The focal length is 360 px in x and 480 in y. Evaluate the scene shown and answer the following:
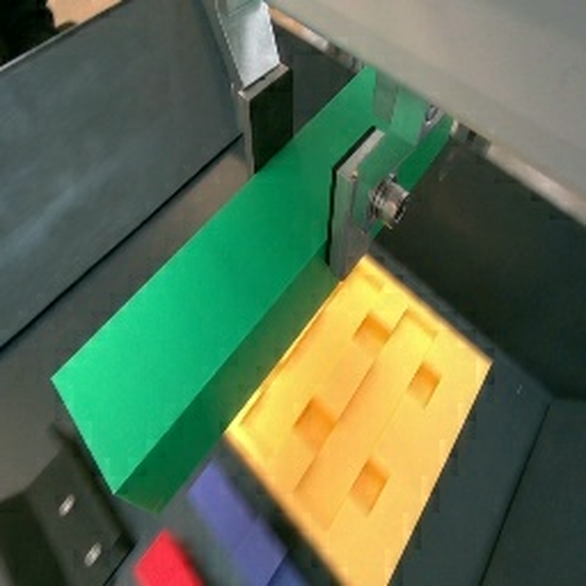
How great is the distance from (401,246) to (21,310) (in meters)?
0.503

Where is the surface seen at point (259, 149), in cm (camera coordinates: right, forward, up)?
(-1.0, 13.9, 4.2)

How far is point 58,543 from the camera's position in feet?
1.175

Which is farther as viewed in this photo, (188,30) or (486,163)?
(188,30)

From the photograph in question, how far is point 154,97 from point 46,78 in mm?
136

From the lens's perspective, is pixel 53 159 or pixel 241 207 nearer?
pixel 241 207

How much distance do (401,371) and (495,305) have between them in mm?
134

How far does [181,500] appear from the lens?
0.380 meters

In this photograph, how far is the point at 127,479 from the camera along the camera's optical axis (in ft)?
0.316

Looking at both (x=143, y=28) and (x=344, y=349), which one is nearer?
(x=344, y=349)

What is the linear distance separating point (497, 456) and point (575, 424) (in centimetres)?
8.3

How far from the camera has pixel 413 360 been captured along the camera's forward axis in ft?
1.311

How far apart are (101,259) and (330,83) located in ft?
1.212

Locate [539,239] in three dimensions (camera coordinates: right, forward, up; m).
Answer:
(0.248, 0.347, 0.039)

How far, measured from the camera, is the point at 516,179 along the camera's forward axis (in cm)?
33.6

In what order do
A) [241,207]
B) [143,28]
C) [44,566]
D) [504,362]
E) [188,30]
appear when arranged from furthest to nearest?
[188,30] → [143,28] → [504,362] → [44,566] → [241,207]

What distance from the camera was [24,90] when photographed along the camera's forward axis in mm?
450

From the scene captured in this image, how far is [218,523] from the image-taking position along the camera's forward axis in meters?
0.311

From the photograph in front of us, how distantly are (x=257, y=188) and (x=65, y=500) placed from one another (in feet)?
1.238

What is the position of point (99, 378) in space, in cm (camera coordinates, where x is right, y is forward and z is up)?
(-5.6, 10.6, -1.9)

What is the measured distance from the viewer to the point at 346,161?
0.107 metres

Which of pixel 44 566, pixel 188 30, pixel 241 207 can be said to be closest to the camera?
pixel 241 207

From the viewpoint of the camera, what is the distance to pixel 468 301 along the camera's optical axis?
0.445 meters
